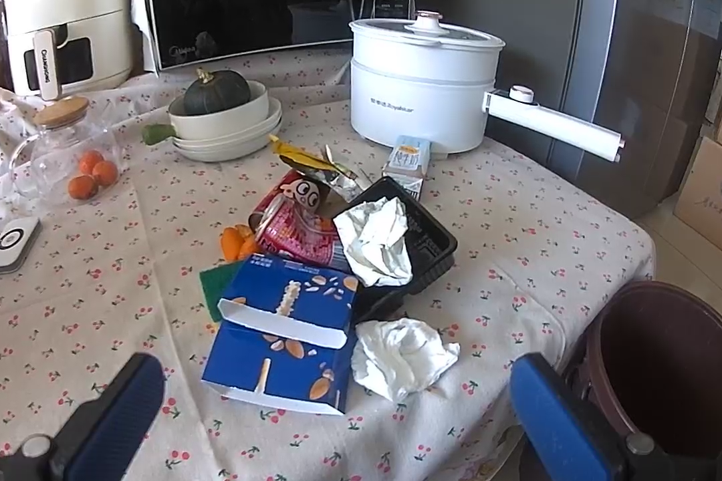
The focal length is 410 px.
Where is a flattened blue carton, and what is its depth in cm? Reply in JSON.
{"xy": [283, 334], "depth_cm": 28.8}
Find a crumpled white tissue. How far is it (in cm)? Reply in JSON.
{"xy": [402, 357], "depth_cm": 28.9}
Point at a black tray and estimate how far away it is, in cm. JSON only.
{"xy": [420, 240], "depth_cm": 35.9}
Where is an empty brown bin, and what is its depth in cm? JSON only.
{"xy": [674, 364], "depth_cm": 39.6}
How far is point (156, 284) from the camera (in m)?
0.371
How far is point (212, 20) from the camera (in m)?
0.543
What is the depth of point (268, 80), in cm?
66.8
